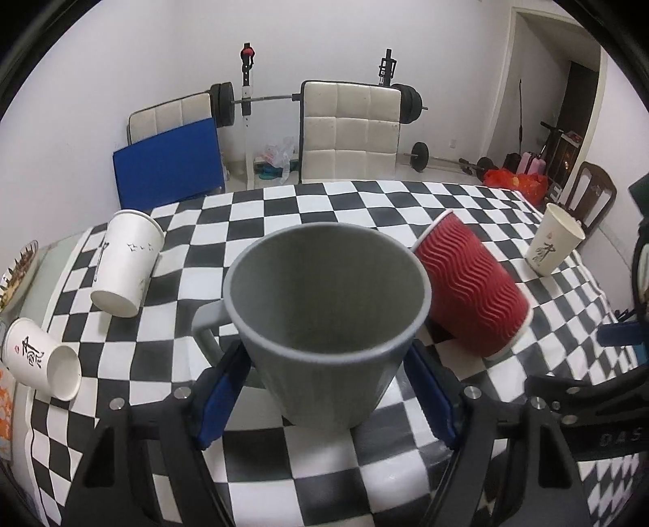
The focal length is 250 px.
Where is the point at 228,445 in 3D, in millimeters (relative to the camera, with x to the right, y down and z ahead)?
(-67, 116, 131)

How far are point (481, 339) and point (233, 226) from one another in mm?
280

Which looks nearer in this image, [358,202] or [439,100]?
[358,202]

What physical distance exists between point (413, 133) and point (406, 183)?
7.049 feet

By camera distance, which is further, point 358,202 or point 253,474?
point 358,202

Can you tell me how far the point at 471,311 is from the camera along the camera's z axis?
0.16m

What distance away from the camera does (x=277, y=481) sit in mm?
118

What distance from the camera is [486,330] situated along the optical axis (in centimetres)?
15.2

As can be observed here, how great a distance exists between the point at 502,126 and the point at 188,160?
308.8cm

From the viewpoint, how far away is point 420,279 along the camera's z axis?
9.2cm

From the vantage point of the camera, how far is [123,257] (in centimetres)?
17.0

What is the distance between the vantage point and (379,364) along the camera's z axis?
72mm

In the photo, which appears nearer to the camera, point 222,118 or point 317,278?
point 317,278

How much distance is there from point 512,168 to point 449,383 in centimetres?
334.3

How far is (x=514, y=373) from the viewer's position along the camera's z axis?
0.17 metres

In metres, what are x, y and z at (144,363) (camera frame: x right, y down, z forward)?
(-0.155, 0.075, 0.161)

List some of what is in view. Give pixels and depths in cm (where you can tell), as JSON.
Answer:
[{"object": "red ribbed paper cup", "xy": [471, 284], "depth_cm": 15.4}, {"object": "grey mug", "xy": [325, 316], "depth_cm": 13.8}, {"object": "white paper cup", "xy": [554, 243]}]

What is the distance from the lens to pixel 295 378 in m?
0.07
